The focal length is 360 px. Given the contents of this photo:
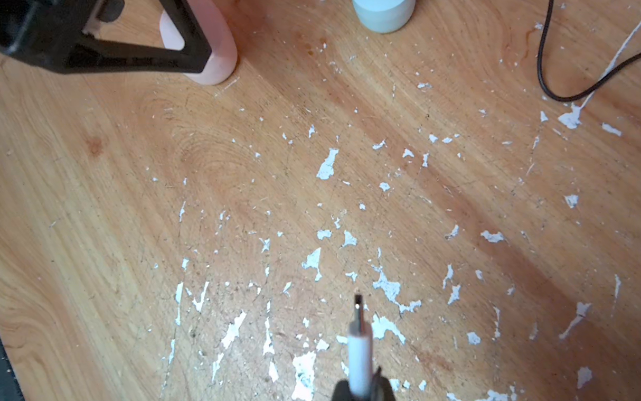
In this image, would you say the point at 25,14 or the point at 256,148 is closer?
the point at 25,14

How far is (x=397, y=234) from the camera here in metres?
0.197

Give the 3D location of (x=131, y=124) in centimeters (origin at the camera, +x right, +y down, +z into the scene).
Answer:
(-13.2, -5.0, 27.2)

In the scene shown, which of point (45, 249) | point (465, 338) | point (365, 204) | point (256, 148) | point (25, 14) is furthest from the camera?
point (45, 249)

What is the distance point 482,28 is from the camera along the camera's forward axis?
208mm

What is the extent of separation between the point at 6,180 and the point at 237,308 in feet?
0.693

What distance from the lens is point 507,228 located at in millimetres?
179

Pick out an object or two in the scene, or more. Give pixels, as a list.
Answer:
- black cable [547, 26]
- white cable plug [359, 348]

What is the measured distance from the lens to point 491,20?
0.208 meters

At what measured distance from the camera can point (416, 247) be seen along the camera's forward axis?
0.629ft

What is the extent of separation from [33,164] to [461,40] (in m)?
0.315

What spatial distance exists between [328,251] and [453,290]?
7.2cm

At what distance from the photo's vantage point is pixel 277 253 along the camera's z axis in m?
0.216

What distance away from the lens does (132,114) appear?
274 mm

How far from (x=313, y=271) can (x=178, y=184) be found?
0.109 meters

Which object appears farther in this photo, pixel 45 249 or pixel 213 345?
pixel 45 249

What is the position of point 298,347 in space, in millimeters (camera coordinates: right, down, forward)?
(-11, 76, 200)

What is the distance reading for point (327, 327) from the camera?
197mm
